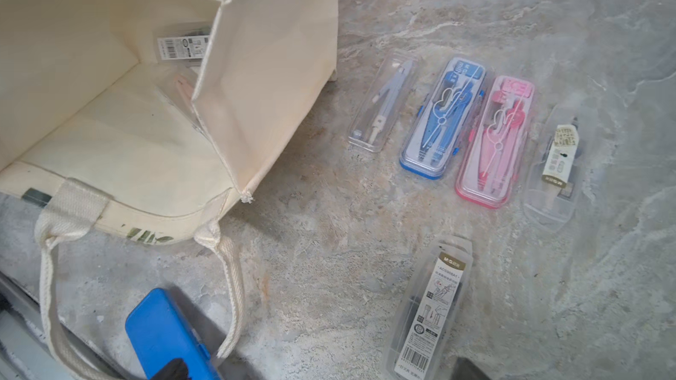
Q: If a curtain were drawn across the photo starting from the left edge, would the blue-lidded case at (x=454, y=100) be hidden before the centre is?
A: No
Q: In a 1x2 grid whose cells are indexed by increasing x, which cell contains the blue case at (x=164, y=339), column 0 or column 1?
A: Column 0
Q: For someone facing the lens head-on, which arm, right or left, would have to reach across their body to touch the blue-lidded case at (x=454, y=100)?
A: Right
